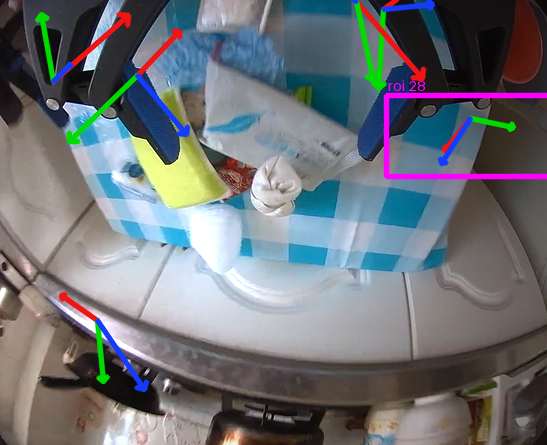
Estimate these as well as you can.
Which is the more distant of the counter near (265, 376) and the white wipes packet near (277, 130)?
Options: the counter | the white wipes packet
the counter
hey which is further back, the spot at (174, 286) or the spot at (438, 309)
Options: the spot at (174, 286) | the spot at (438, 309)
the spot at (174, 286)
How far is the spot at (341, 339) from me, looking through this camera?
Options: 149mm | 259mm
259mm
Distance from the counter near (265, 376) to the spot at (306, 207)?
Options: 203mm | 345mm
203mm
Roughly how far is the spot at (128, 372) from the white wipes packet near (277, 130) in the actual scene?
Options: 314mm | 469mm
469mm
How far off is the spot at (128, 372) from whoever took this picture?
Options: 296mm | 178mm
296mm
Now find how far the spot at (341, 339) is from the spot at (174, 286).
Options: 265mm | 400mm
265mm
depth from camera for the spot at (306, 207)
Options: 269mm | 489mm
269mm
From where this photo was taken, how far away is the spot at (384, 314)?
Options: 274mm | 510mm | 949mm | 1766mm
274mm
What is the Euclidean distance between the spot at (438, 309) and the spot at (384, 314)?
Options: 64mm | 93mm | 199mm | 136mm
93mm
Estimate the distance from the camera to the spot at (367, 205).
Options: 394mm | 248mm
248mm
